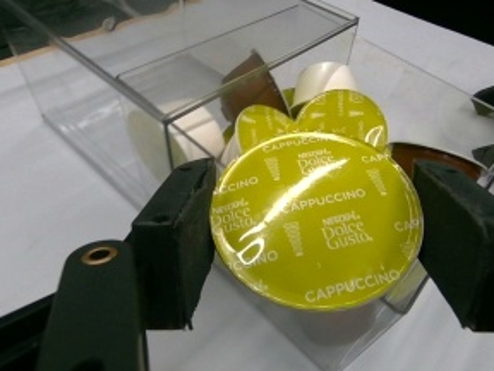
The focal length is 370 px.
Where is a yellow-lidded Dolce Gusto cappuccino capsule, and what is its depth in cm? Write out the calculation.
Pixel: (318, 212)
Edges: (211, 221), (421, 221)
Span in the image = 421 - 211 = 210 px
Physical span ≈ 5.0 cm
Depth = focal length * physical span / span in the image = 370 * 5.0 / 210 = 8.8 cm
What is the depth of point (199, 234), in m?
0.084
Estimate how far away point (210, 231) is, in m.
0.092
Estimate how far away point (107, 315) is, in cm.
5.4
